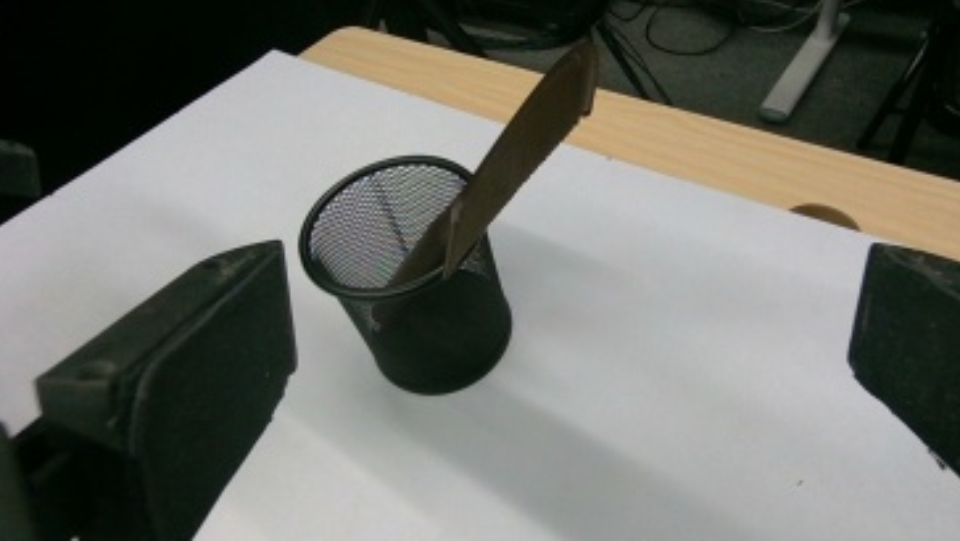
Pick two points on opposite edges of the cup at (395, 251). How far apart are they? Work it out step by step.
True size ≈ 12.4 cm
Edge pixels: (370, 167), (438, 392)
Size in pixels = √((438 - 370)² + (392 - 167)²) = 235 px
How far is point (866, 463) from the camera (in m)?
0.258
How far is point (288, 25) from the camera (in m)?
1.480
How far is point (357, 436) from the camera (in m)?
0.302
